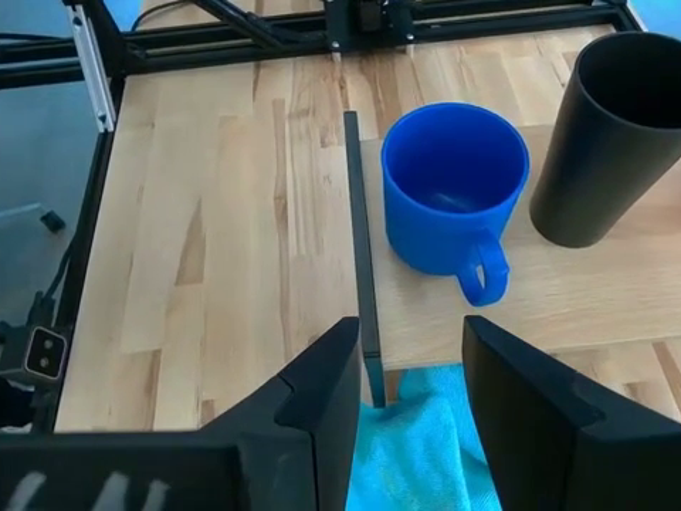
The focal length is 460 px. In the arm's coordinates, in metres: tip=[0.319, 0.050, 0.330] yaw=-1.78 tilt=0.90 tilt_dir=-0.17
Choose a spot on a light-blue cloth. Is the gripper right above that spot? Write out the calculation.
Light-blue cloth: at (419, 466)
Where the gripper would land: (407, 476)
Offset right in the picture ≈ 0.010 m
Offset up in the picture ≈ 0.007 m
Picture right, in the arm's axes = (cos(yaw), sin(yaw)) = (cos(-1.78), sin(-1.78)) = (-0.208, -0.978)
Picture up, in the arm's axes = (-sin(yaw), cos(yaw)) = (0.978, -0.208)
Move = offset right · picture right + offset up · picture up = 0.010 · (-0.208, -0.978) + 0.007 · (0.978, -0.208) = (0.005, -0.011) m
Target = tip + move = (0.319, 0.050) + (0.005, -0.011) = (0.324, 0.039) m
Length of the move = √(0.005² + (-0.011)²) = 0.012 m
Lined up (within 0.02 m)? 0.012 < 0.02, so yes
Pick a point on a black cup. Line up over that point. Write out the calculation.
Black cup: at (646, 90)
Where the gripper would land: (407, 476)
Offset right in the picture ≈ 0.146 m
Offset up in the picture ≈ 0.186 m
Picture right, in the arm's axes = (cos(yaw), sin(yaw)) = (cos(-1.78), sin(-1.78)) = (-0.208, -0.978)
Picture up, in the arm's axes = (-sin(yaw), cos(yaw)) = (0.978, -0.208)
Move = offset right · picture right + offset up · picture up = 0.146 · (-0.208, -0.978) + 0.186 · (0.978, -0.208) = (0.152, -0.181) m
Target = tip + move = (0.319, 0.050) + (0.152, -0.181) = (0.471, -0.131) m
Length of the move = √(0.152² + (-0.181)²) = 0.236 m
Lined up already (within 0.02 m)? 0.236 ≥ 0.02, so no
